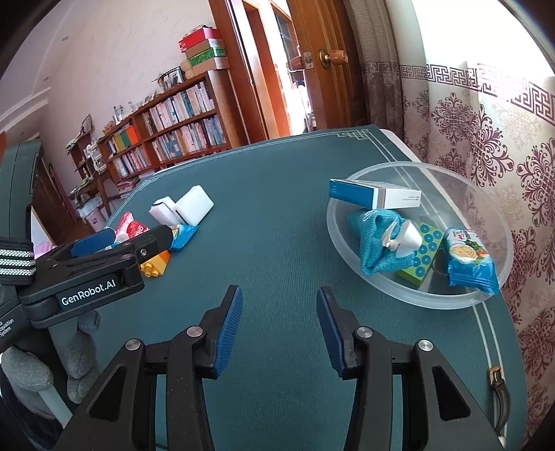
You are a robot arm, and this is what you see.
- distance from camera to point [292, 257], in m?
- 0.232 metres
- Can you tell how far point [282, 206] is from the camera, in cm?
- 30.7 centimetres
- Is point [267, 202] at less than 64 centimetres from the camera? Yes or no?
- Yes
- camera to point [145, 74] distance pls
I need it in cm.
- 111.0 centimetres
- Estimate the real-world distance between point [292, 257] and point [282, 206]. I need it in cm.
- 10.0 centimetres
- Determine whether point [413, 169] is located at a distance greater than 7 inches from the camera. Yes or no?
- Yes
